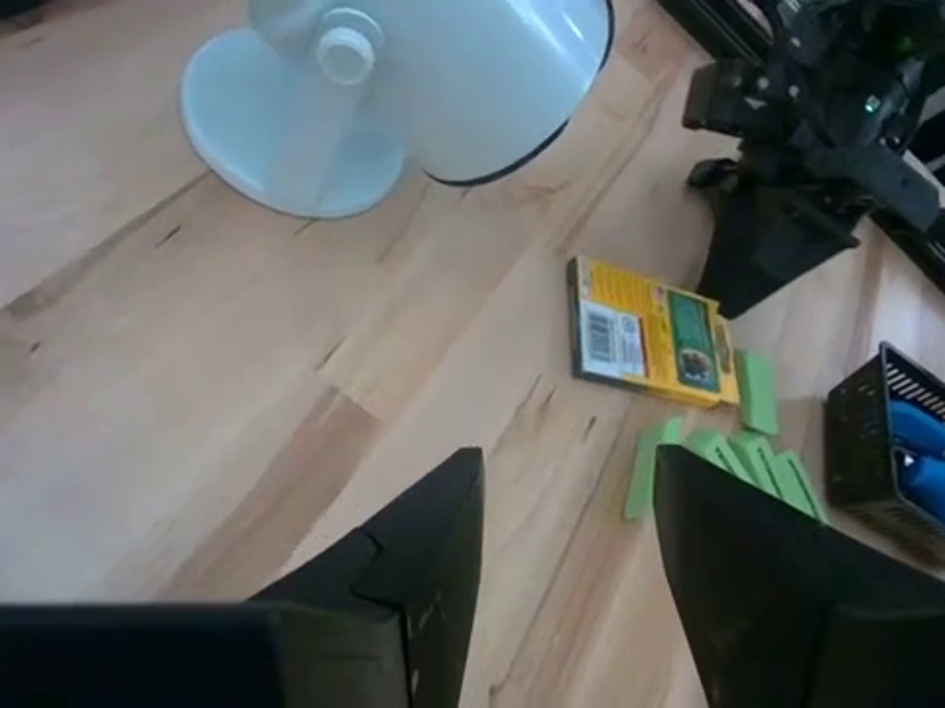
Query: Lateral shift needed to align the end effector with the box near (652, 347)?
Result: right: 2.6 inches
Query: How far in front of the tool tip does the box near (652, 347) sit along the tool axis, ignoring sideways offset?
Result: 9.7 inches
